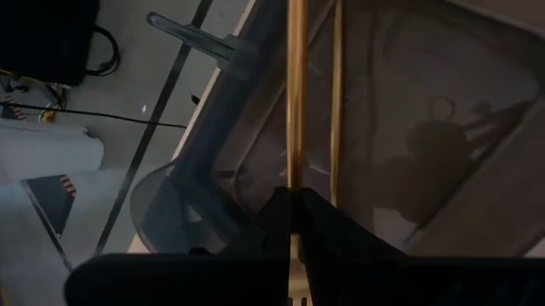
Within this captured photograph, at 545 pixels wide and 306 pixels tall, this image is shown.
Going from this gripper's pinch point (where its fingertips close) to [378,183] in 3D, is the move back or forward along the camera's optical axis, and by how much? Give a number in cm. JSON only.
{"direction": "forward", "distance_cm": 5.1}

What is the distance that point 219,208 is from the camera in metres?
0.201

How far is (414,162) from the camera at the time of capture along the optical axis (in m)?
0.151

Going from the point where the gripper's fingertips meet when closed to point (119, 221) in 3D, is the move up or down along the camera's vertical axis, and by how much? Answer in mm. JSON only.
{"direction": "down", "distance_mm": 378}

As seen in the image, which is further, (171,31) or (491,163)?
(171,31)

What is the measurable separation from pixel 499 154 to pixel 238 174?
6.18 inches

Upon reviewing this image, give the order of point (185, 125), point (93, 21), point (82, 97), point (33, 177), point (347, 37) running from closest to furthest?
point (347, 37) < point (185, 125) < point (33, 177) < point (93, 21) < point (82, 97)

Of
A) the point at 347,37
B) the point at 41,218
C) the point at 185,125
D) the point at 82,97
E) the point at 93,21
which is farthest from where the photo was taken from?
the point at 41,218

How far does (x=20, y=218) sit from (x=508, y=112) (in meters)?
3.254

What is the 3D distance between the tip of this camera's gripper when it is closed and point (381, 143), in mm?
76

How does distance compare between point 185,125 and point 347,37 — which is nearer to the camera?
point 347,37

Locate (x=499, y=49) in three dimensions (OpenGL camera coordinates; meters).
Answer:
(0.108, 0.051, -0.131)

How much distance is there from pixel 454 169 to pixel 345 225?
0.102 m

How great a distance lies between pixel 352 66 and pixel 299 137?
0.096 meters

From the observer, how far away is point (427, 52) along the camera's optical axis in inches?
5.72

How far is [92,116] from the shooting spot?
1.759 metres

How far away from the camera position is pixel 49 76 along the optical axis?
1.586 meters

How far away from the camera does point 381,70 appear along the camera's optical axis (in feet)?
0.516

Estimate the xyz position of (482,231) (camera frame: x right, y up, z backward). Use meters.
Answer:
(0.104, -0.038, -0.137)

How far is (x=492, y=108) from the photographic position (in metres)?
0.133

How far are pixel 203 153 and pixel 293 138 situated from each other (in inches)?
5.09

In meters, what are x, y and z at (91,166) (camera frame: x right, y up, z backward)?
(-1.135, -0.064, -1.699)

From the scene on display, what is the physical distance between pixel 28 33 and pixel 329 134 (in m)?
1.951

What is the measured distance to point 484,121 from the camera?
0.442 feet

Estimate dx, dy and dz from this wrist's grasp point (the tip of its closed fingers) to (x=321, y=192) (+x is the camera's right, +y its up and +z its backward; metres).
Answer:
(0.020, -0.004, -0.067)

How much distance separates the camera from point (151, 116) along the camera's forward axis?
58.23 inches

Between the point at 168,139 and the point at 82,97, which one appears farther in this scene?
the point at 82,97
